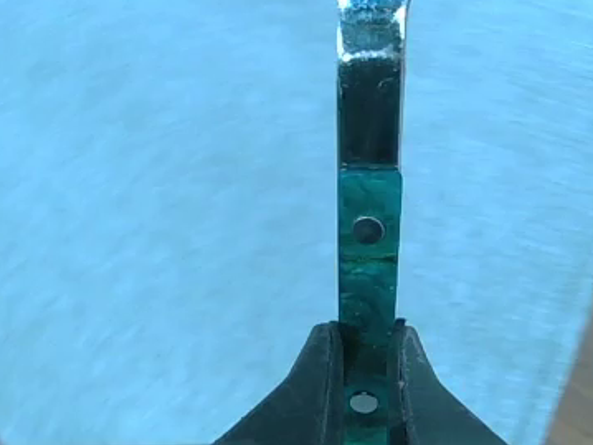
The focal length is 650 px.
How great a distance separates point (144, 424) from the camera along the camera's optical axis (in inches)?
11.75

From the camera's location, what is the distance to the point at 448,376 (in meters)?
0.278

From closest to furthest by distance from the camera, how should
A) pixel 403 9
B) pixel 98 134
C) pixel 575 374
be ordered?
1. pixel 403 9
2. pixel 575 374
3. pixel 98 134

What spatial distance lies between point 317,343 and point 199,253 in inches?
6.74

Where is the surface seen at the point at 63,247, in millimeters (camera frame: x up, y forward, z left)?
(-11, 299, 102)

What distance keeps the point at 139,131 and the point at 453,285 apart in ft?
0.495

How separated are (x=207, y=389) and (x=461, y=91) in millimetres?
171

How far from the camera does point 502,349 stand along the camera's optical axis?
273 millimetres

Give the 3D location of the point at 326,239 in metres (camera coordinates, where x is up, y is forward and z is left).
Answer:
(-0.007, 0.282, -0.013)

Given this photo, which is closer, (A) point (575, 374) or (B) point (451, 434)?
(B) point (451, 434)

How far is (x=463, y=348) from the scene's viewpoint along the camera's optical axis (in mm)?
276

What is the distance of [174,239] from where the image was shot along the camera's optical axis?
29.2cm

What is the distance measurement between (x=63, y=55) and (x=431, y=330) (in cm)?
19.8

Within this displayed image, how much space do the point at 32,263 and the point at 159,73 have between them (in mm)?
101

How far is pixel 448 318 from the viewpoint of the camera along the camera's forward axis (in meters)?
0.276

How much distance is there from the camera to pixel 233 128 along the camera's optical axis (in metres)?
0.286

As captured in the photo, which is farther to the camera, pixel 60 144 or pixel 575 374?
pixel 60 144

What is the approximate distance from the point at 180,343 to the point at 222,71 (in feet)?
0.392

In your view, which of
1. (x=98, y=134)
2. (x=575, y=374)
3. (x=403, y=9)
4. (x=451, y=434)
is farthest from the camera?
(x=98, y=134)

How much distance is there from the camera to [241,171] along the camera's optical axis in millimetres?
286

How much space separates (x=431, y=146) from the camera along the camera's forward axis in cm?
27.3

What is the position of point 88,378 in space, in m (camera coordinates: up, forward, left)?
(-0.070, 0.301, 0.093)
